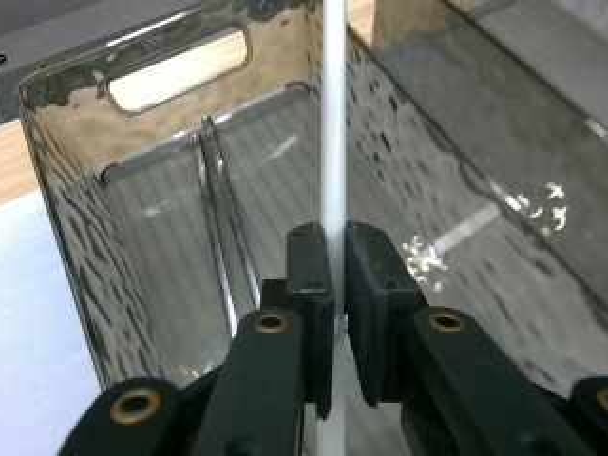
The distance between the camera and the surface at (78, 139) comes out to 23.3 centimetres.
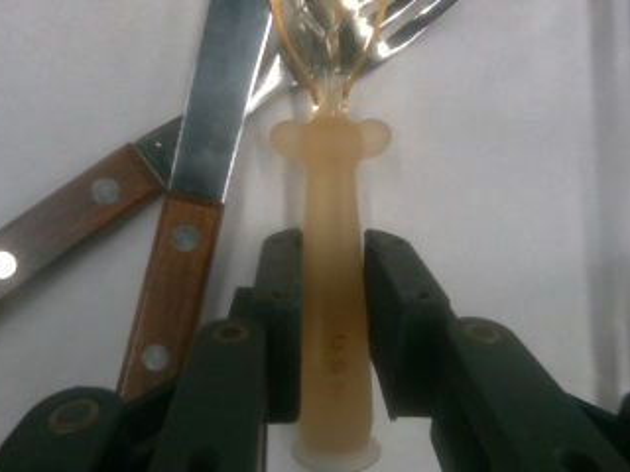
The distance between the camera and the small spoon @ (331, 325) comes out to 8.3 centimetres.
